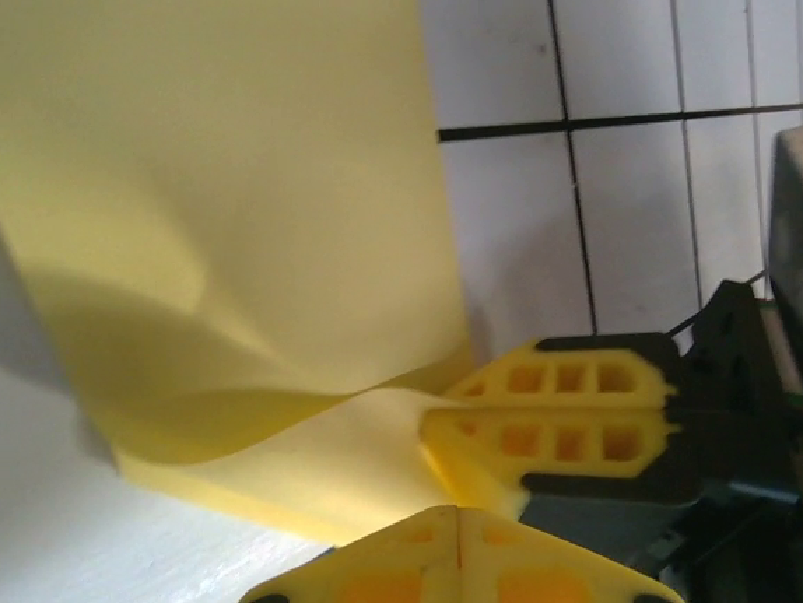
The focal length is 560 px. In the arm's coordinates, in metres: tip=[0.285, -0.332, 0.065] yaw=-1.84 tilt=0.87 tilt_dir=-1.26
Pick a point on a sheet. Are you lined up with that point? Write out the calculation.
Sheet: pixel (237, 207)
Spot straight below the gripper: (294, 474)
Offset right in the image ≈ -0.013 m
Offset up in the image ≈ 0.061 m
Image right, in the arm's axes = (cos(yaw), sin(yaw)) = (cos(-1.84), sin(-1.84)) = (-0.266, -0.964)
Image up, in the arm's axes = (-sin(yaw), cos(yaw)) = (0.964, -0.266)
Move = offset right · image right + offset up · image up = -0.013 · (-0.266, -0.964) + 0.061 · (0.964, -0.266) = (0.062, -0.004) m
Goal = tip + move = (0.285, -0.332) + (0.062, -0.004) = (0.347, -0.336) m
Length of the move = √(0.062² + (-0.004)²) = 0.062 m
Lined up (within 0.02 m)? 0.062 ≥ 0.02, so no
